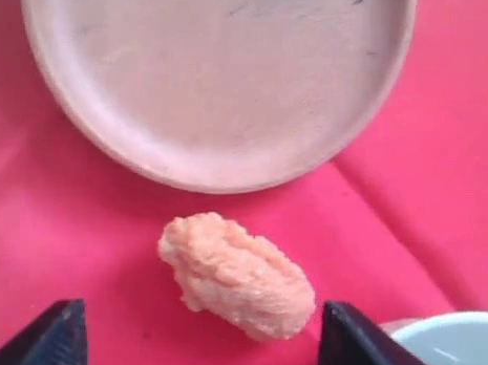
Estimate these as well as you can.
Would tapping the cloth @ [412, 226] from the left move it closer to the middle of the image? No.
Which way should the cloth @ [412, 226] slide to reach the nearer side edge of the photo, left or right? Right.
